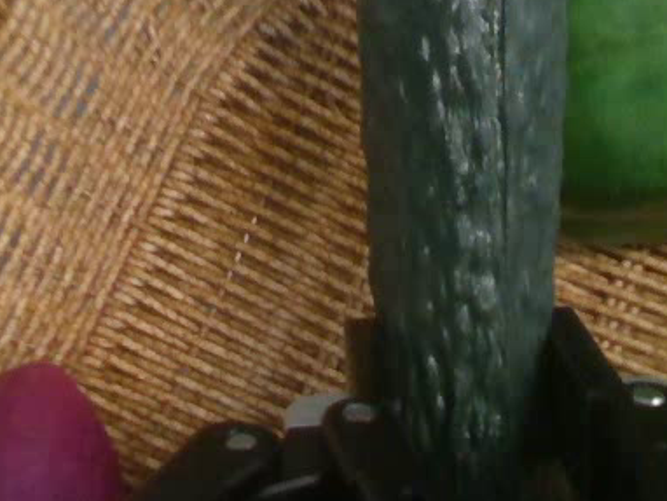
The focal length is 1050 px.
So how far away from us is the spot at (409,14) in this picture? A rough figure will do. About 157 millimeters.
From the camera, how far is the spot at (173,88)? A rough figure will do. About 278 millimeters.
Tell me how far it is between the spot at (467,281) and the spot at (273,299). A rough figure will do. About 118 millimeters.
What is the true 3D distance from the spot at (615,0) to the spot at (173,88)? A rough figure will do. About 118 millimeters.
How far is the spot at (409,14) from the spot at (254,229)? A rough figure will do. About 126 millimeters.
